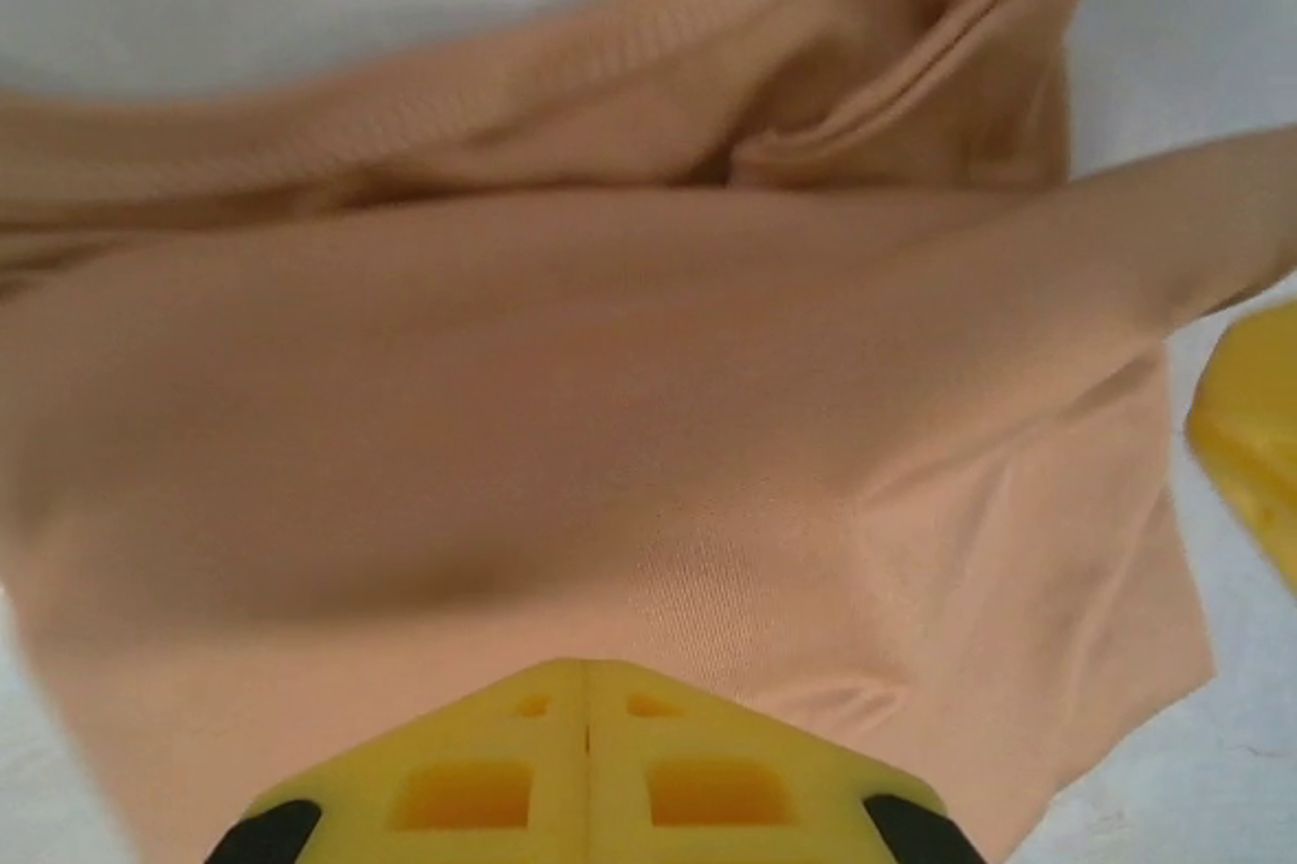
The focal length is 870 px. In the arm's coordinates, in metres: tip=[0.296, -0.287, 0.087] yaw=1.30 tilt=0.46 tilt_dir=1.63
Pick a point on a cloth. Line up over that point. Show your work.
Cloth: at (550, 399)
Where the gripper would land: (457, 529)
Error right in the picture ≈ 0.017 m
Error up in the picture ≈ 0.017 m
Picture right, in the arm's axes = (cos(yaw), sin(yaw)) = (cos(1.30), sin(1.30)) = (0.267, 0.964)
Picture up, in the arm's axes = (-sin(yaw), cos(yaw)) = (-0.964, 0.267)
Move = error right * picture right + error up * picture up = 0.017 * (0.267, 0.964) + 0.017 * (-0.964, 0.267) = (-0.012, 0.021) m
Goal = tip + move = (0.296, -0.287) + (-0.012, 0.021) = (0.284, -0.266) m
Length of the move = sqrt((-0.012)^2 + 0.021^2) = 0.024 m
Lined up to begin with (within 0.02 m)? 0.024 >= 0.02, so no
